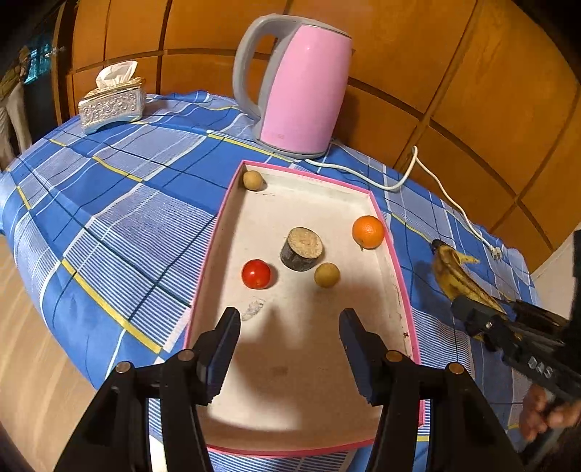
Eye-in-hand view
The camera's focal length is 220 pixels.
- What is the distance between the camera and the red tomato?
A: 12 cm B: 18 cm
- B
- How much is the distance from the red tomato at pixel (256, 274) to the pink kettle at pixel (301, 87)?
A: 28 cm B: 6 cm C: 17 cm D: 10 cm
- A
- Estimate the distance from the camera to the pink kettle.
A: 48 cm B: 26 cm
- B
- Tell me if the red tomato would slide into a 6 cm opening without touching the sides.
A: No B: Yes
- B
